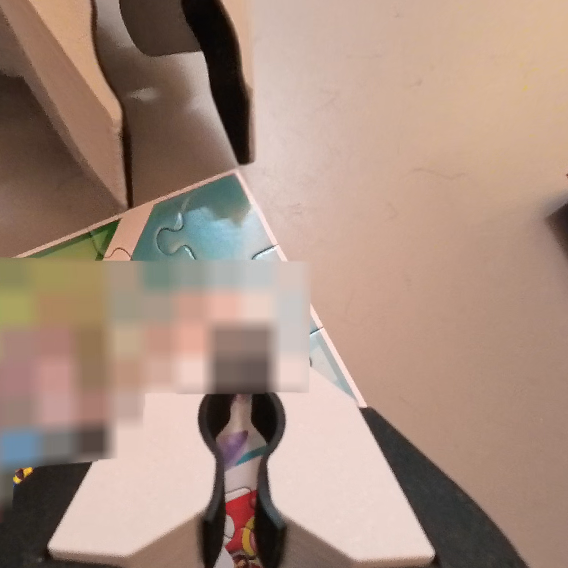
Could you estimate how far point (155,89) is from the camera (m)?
approx. 0.197 metres
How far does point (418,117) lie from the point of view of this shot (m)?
approx. 0.208 metres
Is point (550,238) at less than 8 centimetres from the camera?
no
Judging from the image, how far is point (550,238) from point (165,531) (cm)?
approx. 19.2 centimetres
